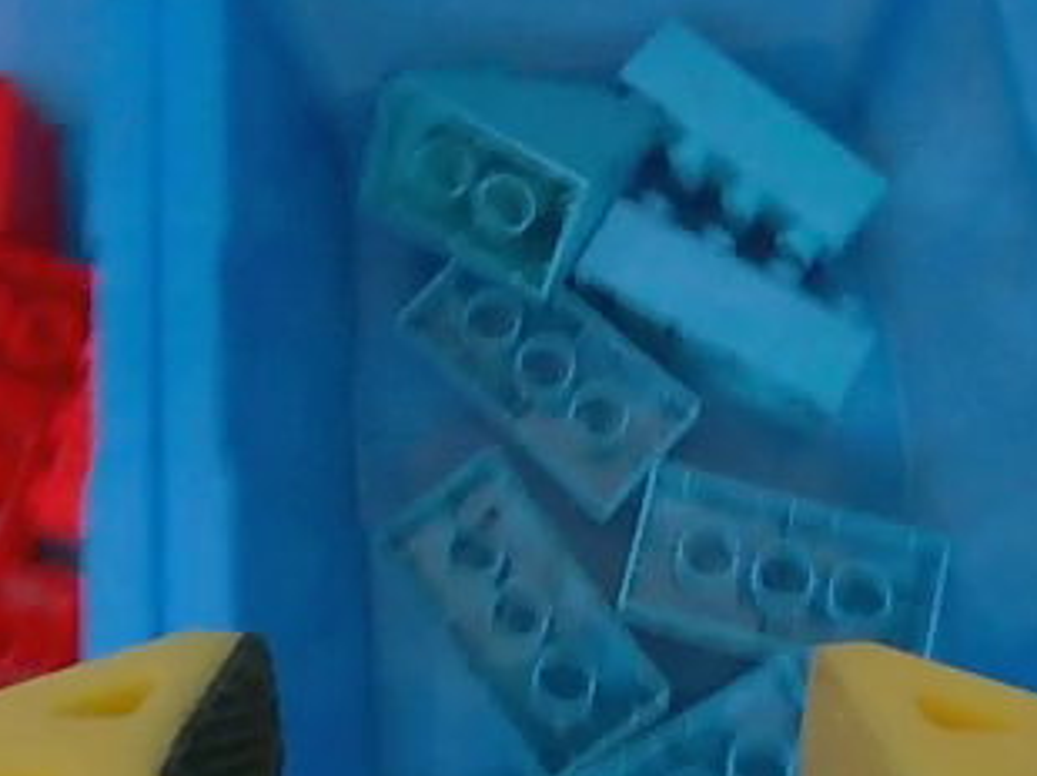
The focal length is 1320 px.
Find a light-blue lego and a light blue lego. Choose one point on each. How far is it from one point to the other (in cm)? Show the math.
Light-blue lego: pixel (740, 566), depth ≈ 27.9 cm
Light blue lego: pixel (533, 623), depth ≈ 28.1 cm
Offset across the image ≈ 4.6 cm
Depth offset = 28.1 − 27.9 = 0.2 cm
Straight-line distance = √(offset across the image² + depth offset²) = √(4.6² + 0.2²) = 4.6 cm
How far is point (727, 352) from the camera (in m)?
0.288
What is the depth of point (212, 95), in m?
0.222
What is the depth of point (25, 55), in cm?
30.3
